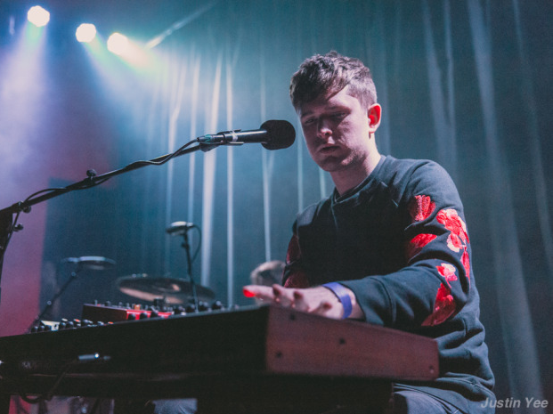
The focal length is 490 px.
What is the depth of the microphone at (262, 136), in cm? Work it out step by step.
Edges: (196, 138), (296, 138)
Actual size parallel to the image plane: about 35.0 cm
Size in pixels = 296 - 196 = 100 px
Distance = focal length * actual size / size in pixels = 490 * 35.0 / 100 = 171.5 cm
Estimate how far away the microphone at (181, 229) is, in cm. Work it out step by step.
Edges: (165, 229), (196, 227)
Actual size parallel to the image plane: about 27.1 cm
Size in pixels = sqrt((196 - 165)^2 + (229 - 227)^2) = 31 px
Distance = focal length * actual size / size in pixels = 490 * 27.1 / 31 = 428.4 cm
